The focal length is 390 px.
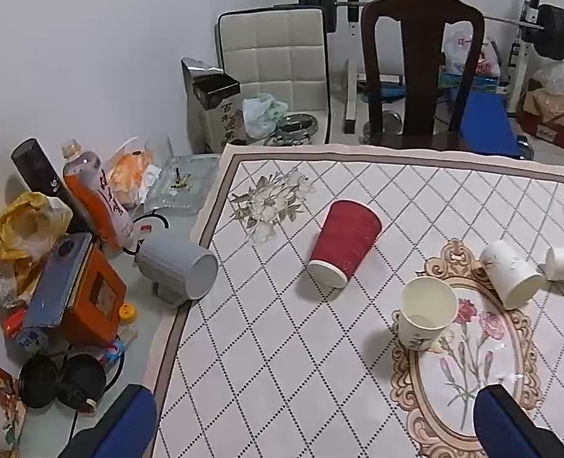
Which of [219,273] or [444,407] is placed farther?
[219,273]

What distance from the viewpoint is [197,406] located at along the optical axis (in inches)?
17.67

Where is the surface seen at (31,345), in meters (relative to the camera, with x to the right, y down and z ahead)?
(-0.406, 0.172, 0.505)

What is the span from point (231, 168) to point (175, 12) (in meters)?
0.62

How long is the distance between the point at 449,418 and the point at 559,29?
2.00 meters

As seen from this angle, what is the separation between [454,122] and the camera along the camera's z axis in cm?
127.5

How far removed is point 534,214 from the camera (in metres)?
0.59

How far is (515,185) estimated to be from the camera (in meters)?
0.65

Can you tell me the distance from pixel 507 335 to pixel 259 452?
36.4 cm

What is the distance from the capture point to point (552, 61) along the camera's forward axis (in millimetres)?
1596

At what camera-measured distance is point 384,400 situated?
16.69 inches

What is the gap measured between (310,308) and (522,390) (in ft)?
1.03

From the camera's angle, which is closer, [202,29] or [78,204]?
[78,204]

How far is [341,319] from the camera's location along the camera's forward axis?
0.51 metres

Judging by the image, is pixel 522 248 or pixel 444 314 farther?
pixel 522 248

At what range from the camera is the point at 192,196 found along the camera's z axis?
2.291ft

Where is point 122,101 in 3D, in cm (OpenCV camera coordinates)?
(-37.4, -30.4, 81.8)
